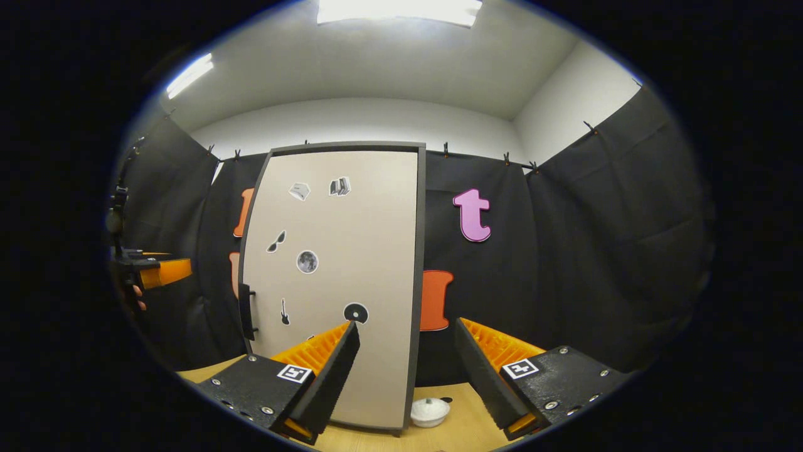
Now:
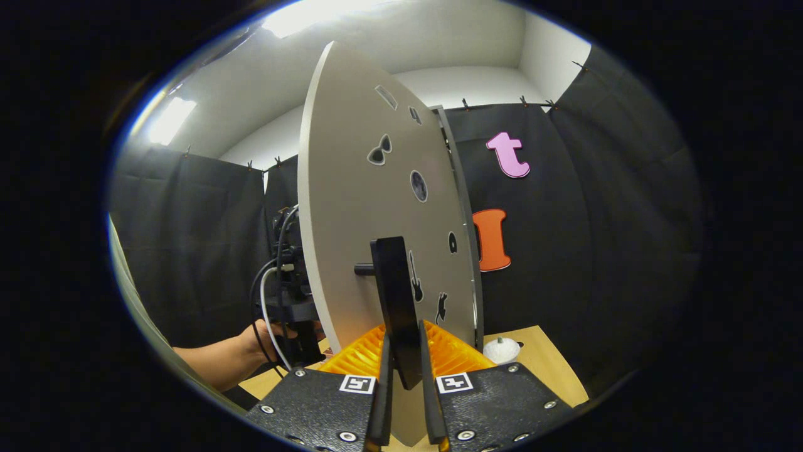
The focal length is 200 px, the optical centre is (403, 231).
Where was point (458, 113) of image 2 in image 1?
[436, 158]
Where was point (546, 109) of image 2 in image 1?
[526, 171]
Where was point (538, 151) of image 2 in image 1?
[504, 216]
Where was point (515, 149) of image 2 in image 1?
[481, 210]
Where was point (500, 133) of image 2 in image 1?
[471, 189]
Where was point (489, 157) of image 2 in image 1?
[451, 214]
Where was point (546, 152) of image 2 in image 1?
[512, 218]
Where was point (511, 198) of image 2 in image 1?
[462, 262]
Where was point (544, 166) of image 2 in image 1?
[506, 233]
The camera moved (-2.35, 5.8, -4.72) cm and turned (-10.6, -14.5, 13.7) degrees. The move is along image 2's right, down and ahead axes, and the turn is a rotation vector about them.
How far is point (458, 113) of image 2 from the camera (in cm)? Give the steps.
Same point in image 1: (436, 158)
Lens distortion: too large to triangulate
Depth by eye ≈ 62.3 cm
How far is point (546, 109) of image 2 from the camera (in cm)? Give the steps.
Same point in image 1: (526, 171)
Lens distortion: too large to triangulate
Depth by eye ≈ 51.7 cm
